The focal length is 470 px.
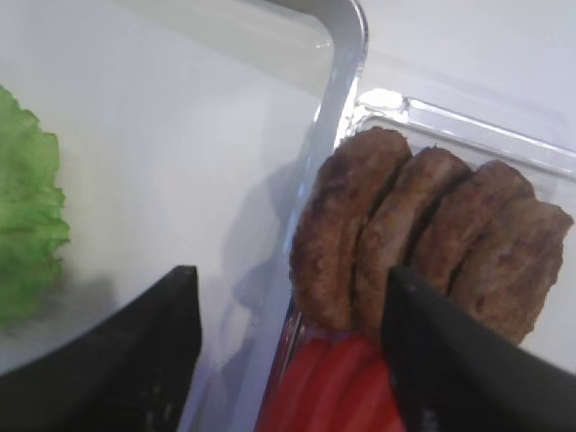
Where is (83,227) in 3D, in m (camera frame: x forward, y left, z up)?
(0.225, 0.096, -0.005)

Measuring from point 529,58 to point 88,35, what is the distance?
22.2 centimetres

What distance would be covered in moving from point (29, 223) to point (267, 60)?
129 mm

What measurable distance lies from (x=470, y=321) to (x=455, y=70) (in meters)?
0.189

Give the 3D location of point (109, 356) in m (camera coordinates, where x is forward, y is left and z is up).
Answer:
(0.076, 0.028, -0.022)

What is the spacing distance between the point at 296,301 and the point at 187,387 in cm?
6.9

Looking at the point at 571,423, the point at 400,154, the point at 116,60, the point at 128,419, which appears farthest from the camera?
the point at 116,60

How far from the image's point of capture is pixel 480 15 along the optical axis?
24.5 cm

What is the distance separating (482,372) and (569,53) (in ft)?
0.802

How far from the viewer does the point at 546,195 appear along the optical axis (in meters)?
0.216

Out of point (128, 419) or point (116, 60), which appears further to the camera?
point (116, 60)

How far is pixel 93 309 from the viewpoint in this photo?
22.8cm

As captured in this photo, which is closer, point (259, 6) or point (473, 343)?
point (473, 343)

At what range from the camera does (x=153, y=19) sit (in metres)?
0.225

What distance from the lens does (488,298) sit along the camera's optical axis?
181mm

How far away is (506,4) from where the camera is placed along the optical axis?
246mm

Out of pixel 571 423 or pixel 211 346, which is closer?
pixel 571 423

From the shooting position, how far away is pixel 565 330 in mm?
261

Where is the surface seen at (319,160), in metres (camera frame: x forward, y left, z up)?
(0.224, -0.015, 0.027)

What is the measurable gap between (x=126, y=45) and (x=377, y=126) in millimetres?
124

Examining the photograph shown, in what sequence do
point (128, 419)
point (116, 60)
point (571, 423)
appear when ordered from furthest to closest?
1. point (116, 60)
2. point (128, 419)
3. point (571, 423)

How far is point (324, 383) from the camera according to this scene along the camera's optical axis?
7.35 inches

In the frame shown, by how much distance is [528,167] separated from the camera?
207 mm
